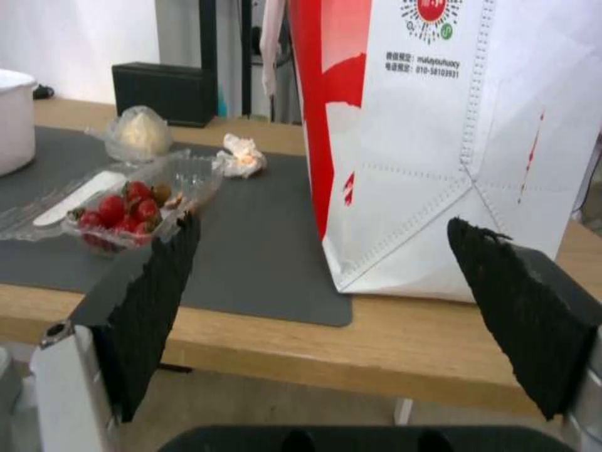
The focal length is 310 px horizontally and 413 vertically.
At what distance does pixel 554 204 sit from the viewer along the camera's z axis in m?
0.273

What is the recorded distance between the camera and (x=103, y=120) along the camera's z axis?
725mm

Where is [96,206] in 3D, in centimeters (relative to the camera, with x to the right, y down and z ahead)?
(-23.0, -1.6, 33.6)

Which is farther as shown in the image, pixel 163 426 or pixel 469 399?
pixel 163 426

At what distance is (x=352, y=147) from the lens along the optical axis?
10.38 inches

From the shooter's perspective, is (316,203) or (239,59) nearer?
(316,203)

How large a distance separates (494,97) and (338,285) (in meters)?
0.180

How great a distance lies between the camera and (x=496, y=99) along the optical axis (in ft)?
0.803

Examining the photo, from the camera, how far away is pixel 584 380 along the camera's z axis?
7.2 cm

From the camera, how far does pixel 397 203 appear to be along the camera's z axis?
27.0cm

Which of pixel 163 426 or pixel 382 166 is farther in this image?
pixel 163 426

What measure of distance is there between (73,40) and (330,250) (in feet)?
3.122

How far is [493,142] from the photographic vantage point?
254 millimetres

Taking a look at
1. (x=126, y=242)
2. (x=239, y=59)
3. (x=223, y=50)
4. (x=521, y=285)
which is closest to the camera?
(x=521, y=285)

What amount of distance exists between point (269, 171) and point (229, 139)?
81mm

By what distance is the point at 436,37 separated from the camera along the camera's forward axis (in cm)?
23.4

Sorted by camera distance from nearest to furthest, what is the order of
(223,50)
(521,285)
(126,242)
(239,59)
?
(521,285), (126,242), (223,50), (239,59)

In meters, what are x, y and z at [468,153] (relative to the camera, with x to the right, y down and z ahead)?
(0.141, -0.046, 0.256)

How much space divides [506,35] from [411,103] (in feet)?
0.260

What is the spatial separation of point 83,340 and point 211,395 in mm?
1180

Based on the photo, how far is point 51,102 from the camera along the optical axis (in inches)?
32.01

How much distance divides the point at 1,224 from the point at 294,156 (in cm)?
44.0

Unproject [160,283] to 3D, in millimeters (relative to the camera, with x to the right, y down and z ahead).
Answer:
(-42, 13, 89)
